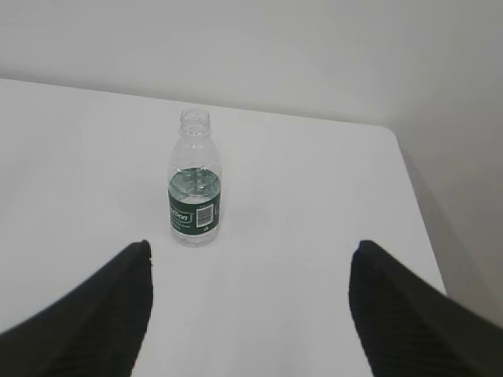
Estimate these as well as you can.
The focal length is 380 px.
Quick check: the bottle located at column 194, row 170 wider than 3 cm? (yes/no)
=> Yes.
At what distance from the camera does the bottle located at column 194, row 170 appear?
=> 40.6 cm.
